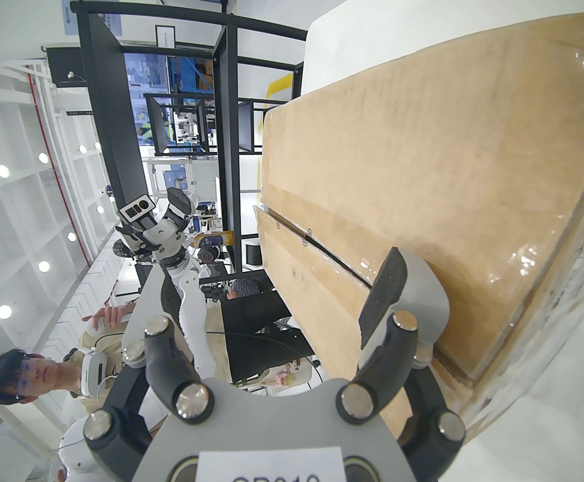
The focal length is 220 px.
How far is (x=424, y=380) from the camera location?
0.07m

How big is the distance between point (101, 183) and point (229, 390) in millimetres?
5893

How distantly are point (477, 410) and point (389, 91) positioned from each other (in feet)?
0.51

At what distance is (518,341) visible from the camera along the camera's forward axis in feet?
0.23

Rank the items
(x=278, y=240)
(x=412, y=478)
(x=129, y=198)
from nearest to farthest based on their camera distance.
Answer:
1. (x=412, y=478)
2. (x=278, y=240)
3. (x=129, y=198)

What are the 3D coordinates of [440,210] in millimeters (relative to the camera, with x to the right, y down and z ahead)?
(62, -11, 87)

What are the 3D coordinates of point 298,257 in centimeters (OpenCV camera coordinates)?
(1.0, 1.9, 21.4)

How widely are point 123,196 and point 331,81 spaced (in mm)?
607

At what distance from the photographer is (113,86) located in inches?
22.84

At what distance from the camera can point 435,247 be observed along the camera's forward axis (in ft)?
0.30

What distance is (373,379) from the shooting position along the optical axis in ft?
0.20

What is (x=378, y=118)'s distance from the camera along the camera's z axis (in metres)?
0.11

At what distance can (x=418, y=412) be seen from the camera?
67 mm

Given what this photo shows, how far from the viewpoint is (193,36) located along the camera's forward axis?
9.079 feet

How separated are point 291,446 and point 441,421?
1.77 inches

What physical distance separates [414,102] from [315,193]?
95mm

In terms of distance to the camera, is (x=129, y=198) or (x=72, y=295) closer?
(x=129, y=198)

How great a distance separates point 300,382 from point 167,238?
1.19m

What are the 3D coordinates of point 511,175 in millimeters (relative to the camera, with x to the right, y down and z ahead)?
(74, -21, 68)

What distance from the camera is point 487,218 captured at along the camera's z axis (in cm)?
7.2

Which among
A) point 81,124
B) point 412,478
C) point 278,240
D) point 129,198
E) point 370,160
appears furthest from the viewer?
point 81,124

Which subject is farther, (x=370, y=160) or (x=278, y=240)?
(x=278, y=240)

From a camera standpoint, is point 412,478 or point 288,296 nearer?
point 412,478
